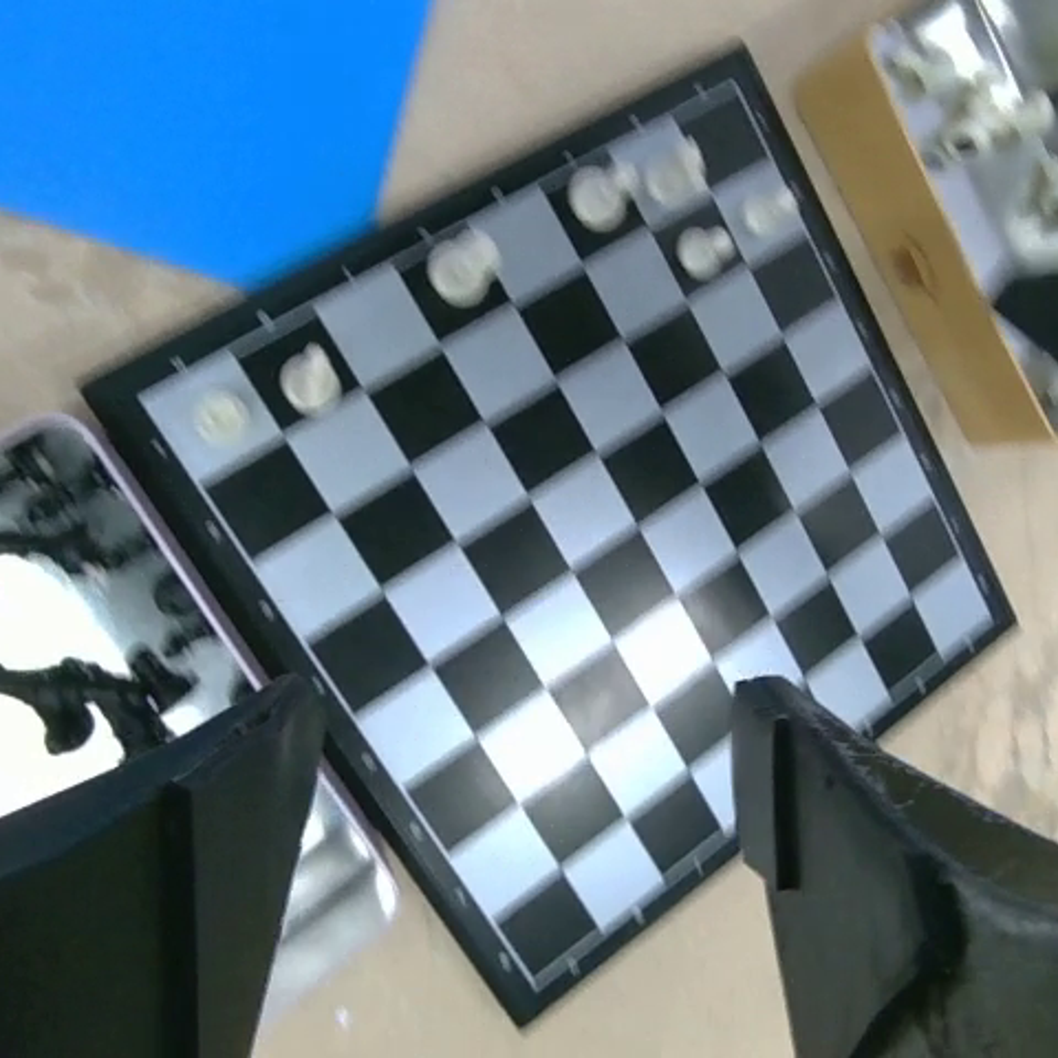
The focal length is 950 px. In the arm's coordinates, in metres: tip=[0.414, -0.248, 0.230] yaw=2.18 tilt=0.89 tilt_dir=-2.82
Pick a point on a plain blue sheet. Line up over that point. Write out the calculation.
Plain blue sheet: pixel (173, 126)
Spot straight below the gripper: (377, 613)
Gap right in the image: about -0.068 m
Gap up in the image: about 0.165 m
Image right, in the arm's axes = (cos(yaw), sin(yaw)) = (cos(2.18), sin(2.18)) = (-0.572, 0.820)
Image up, in the arm's axes = (-sin(yaw), cos(yaw)) = (-0.820, -0.572)
Move = gap right * image right + gap up * image up = -0.068 * (-0.572, 0.820) + 0.165 * (-0.820, -0.572) = (-0.096, -0.150) m
Goal = tip + move = (0.414, -0.248) + (-0.096, -0.150) = (0.318, -0.398) m
Length of the move = sqrt((-0.096)^2 + (-0.150)^2) = 0.178 m
Lined up already (within 0.02 m)? 0.178 >= 0.02, so no
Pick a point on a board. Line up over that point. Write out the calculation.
Board: pixel (609, 508)
Spot straight below the gripper: (377, 613)
Gap right in the image: about 0.087 m
Gap up in the image: about 0.038 m
Image right, in the arm's axes = (cos(yaw), sin(yaw)) = (cos(2.18), sin(2.18)) = (-0.572, 0.820)
Image up, in the arm's axes = (-sin(yaw), cos(yaw)) = (-0.820, -0.572)
Move = gap right * image right + gap up * image up = 0.087 * (-0.572, 0.820) + 0.038 * (-0.820, -0.572) = (-0.081, 0.050) m
Goal = tip + move = (0.414, -0.248) + (-0.081, 0.050) = (0.333, -0.198) m
Length of the move = sqrt((-0.081)^2 + 0.050^2) = 0.095 m
Lined up already (within 0.02 m)? 0.095 >= 0.02, so no
